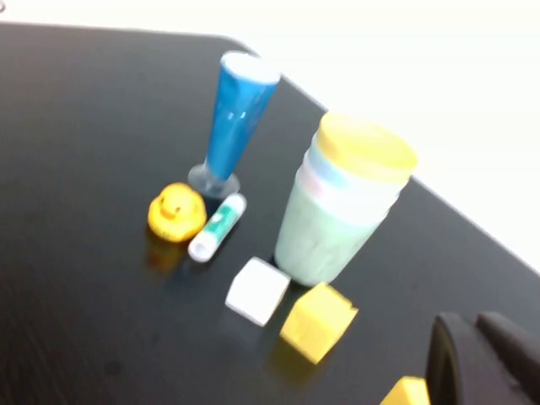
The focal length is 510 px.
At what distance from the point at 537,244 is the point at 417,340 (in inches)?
11.21

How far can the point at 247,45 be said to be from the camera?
81.3 centimetres

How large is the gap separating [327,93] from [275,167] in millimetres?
255

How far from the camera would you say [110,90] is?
553 millimetres

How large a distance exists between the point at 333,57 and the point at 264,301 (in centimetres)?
46.3

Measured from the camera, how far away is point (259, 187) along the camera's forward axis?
19.64 inches

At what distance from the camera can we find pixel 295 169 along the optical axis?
21.55 inches

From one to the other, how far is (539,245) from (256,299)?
404 millimetres

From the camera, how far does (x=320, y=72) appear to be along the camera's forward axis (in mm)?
738

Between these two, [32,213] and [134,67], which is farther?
[134,67]

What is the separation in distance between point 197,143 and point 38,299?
0.25 m

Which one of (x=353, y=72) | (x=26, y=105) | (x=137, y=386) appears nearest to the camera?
(x=137, y=386)

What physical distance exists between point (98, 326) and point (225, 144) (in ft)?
0.61

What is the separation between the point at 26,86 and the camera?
50.7 cm

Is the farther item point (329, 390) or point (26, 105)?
point (26, 105)

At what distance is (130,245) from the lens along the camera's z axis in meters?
0.39

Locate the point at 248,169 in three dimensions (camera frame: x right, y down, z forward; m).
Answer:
(-0.015, -0.040, 0.518)

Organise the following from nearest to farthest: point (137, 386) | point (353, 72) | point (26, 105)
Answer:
point (137, 386), point (26, 105), point (353, 72)

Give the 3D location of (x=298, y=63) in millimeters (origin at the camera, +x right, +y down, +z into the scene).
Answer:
(52, -216, 760)

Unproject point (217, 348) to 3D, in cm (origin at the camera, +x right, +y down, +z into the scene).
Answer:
(-3.0, 9.2, 33.6)

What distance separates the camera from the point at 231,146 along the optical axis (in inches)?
17.16

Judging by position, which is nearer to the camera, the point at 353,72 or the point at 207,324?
the point at 207,324

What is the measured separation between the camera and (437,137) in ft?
2.13
